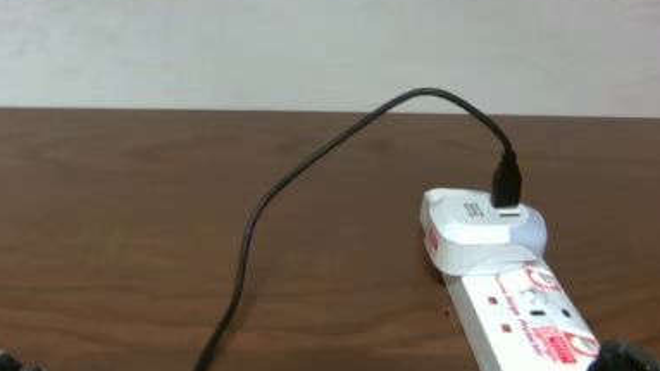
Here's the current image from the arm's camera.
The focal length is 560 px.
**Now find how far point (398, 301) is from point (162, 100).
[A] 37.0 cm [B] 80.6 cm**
[A] 37.0 cm

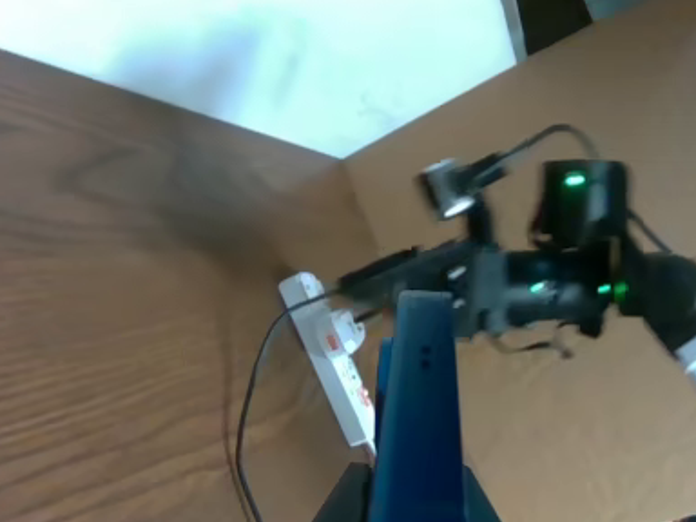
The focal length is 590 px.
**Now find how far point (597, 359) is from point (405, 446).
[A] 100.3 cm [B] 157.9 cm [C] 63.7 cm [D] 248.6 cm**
[A] 100.3 cm

